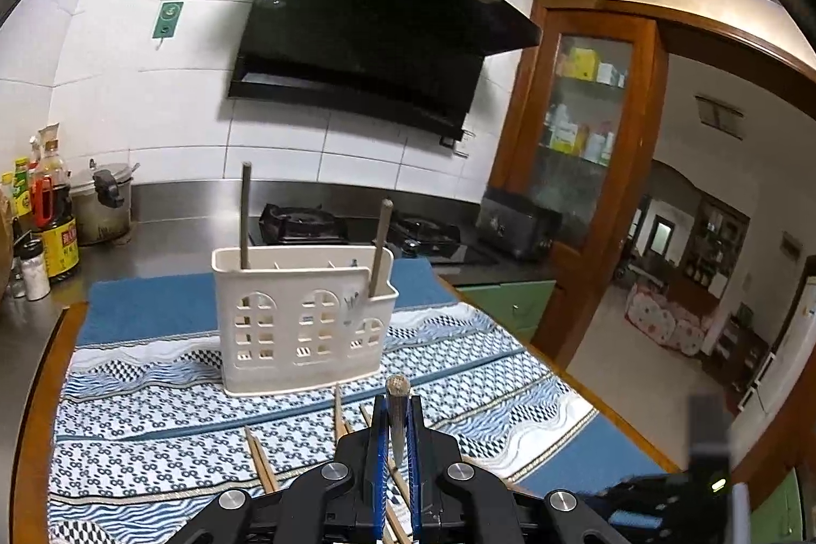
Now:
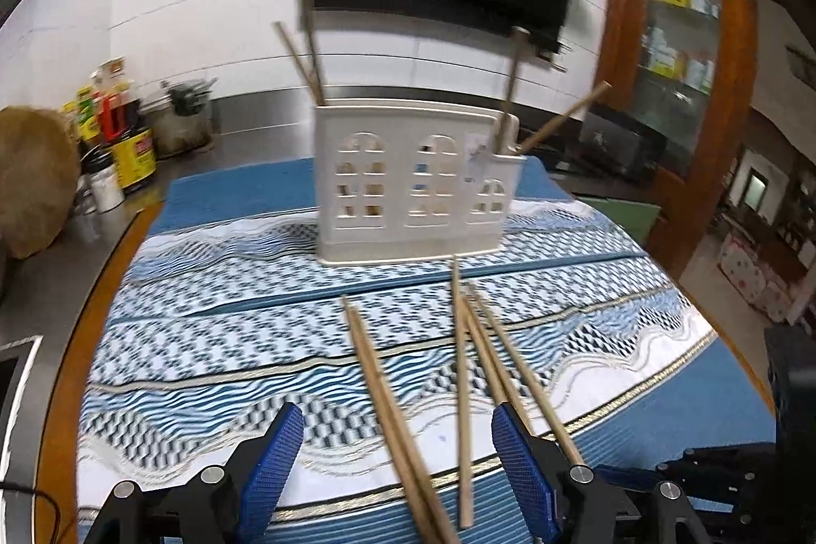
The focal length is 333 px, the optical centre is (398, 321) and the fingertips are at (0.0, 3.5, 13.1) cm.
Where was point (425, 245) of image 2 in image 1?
[312, 377]
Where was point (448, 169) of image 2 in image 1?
[328, 317]
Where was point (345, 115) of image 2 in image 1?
[241, 277]
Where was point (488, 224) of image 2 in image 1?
[367, 354]
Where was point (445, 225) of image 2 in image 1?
[328, 360]
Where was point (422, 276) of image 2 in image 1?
[310, 405]
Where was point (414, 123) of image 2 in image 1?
[298, 282]
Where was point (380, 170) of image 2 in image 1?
[271, 322]
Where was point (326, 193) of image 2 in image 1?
[227, 340]
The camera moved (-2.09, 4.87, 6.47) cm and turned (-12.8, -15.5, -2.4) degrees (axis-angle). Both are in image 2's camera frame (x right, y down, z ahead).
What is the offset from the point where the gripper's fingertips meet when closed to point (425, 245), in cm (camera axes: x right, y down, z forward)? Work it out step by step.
Match in image 1: (312, 377)
Lens distortion: too large to triangulate
Depth ≈ 30.5 cm
Right of the camera ≈ 2.5 cm
Down from the camera ≈ -7.2 cm
Offset = (right, down, depth) − fingertips = (2.5, -7.2, 30.5) − (0.0, 3.5, 13.1) = (2.5, -10.7, 17.4) cm
Between the fingers? no
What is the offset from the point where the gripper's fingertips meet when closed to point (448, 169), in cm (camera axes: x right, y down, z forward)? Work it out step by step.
Match in image 1: (328, 317)
Lens distortion: too large to triangulate
Depth ≈ 25.6 cm
Right of the camera ≈ 4.2 cm
Down from the camera ≈ -12.7 cm
Offset = (right, down, depth) − fingertips = (4.2, -12.7, 25.6) − (0.0, 3.5, 13.1) = (4.2, -16.2, 12.5) cm
Between the fingers? no
